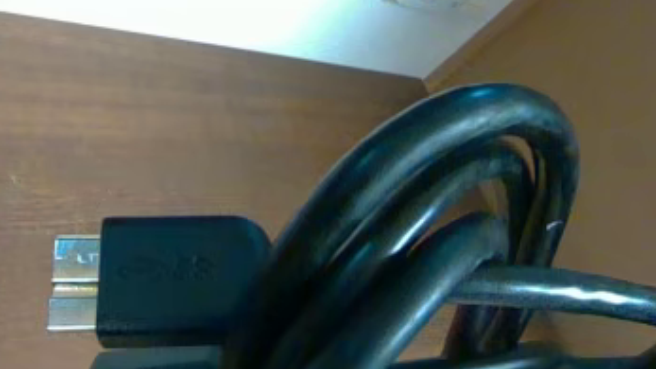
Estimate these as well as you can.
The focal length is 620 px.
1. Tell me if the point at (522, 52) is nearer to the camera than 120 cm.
Yes.
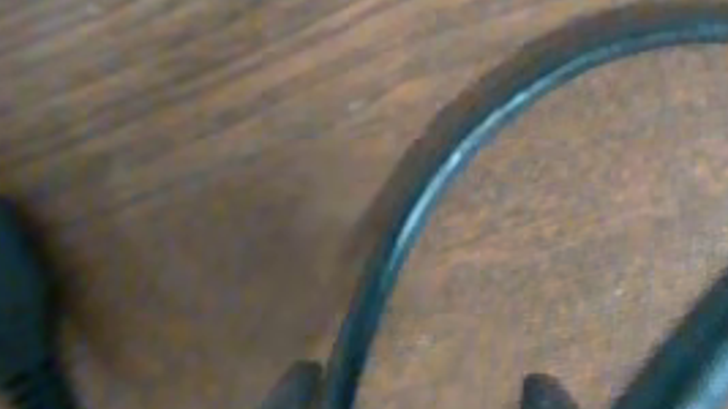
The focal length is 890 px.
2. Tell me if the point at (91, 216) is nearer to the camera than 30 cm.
Yes.
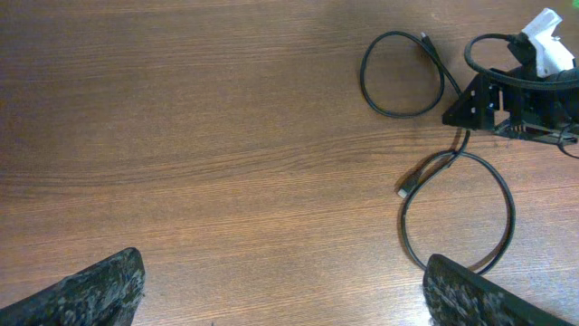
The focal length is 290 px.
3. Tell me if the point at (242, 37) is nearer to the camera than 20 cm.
No.
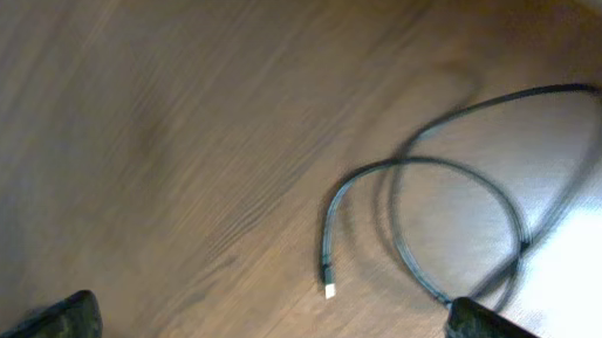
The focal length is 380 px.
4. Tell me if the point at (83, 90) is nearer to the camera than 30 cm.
No.
